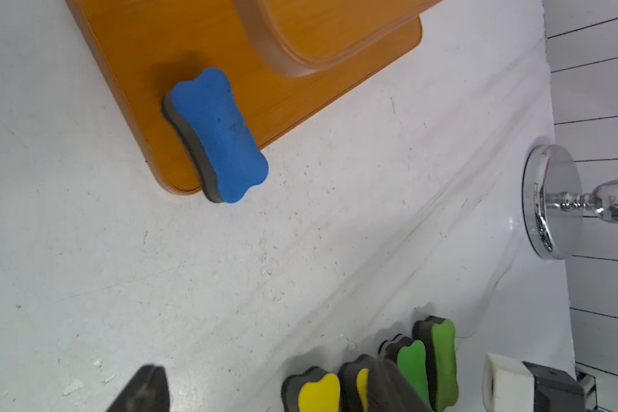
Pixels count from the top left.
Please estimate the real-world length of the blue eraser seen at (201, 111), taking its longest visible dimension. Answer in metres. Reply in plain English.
Roughly 0.068 m at its longest.
